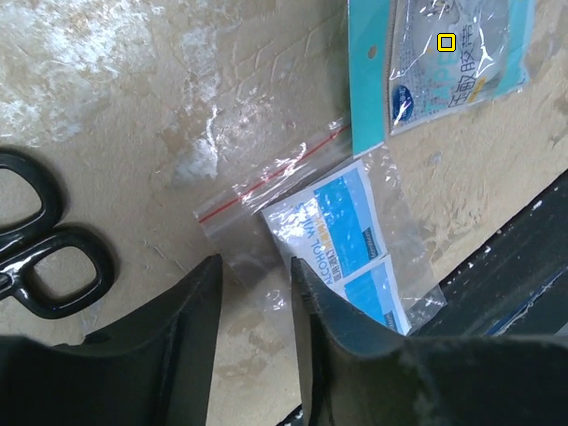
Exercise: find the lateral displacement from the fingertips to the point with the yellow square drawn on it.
81 millimetres right
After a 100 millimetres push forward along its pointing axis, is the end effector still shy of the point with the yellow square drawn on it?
no
